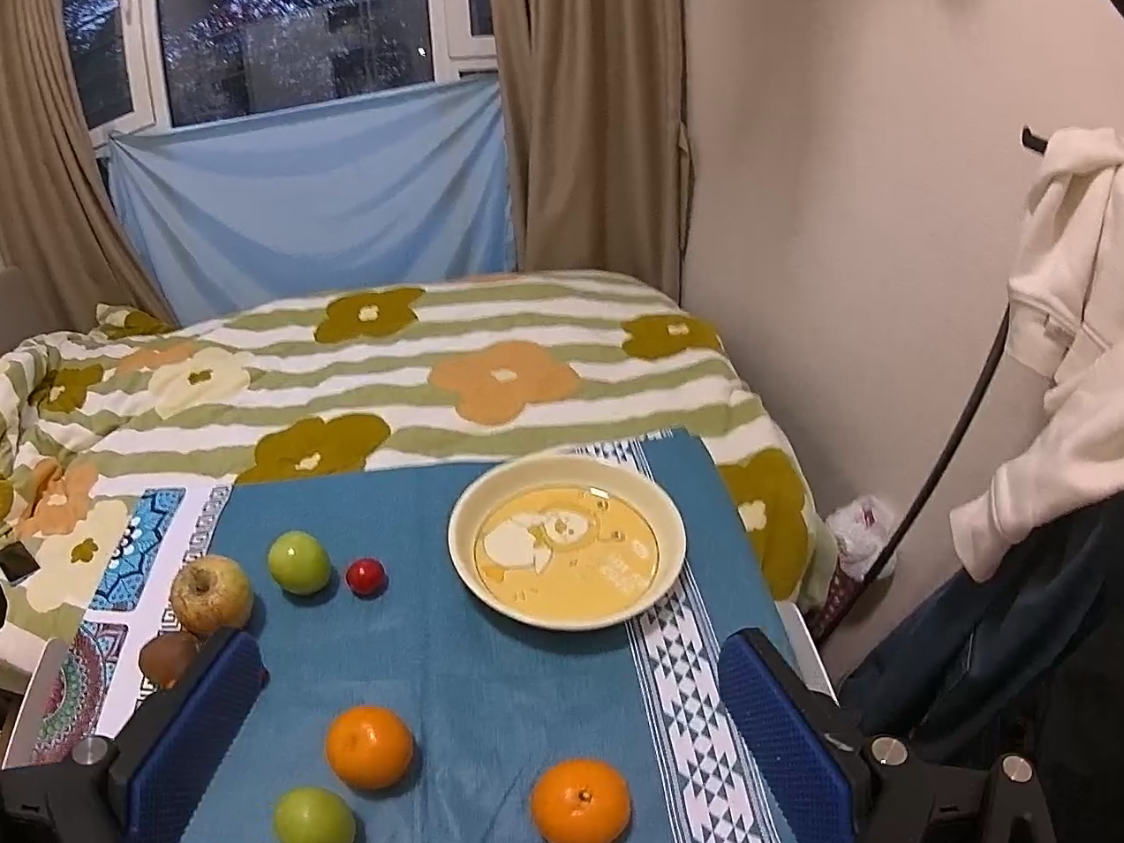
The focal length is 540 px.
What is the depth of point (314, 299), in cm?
136.5
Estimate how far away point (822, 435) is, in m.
0.958
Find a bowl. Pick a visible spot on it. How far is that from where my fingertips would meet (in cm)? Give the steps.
Where the fingertips would meet: pixel (490, 629), depth ≈ 12.9 cm
Bowl: pixel (456, 538), depth ≈ 45.2 cm
Ahead = object depth − fingertip depth = 45.2 − 12.9 = 32.3 cm
Right of the fingertips ≈ -2.5 cm
Down from the fingertips ≈ 1.3 cm
Total distance = √(ahead² + right² + down²) = √(32.3² + (-2.5)² + 1.3²) = 32.4 cm
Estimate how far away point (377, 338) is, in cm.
120.3
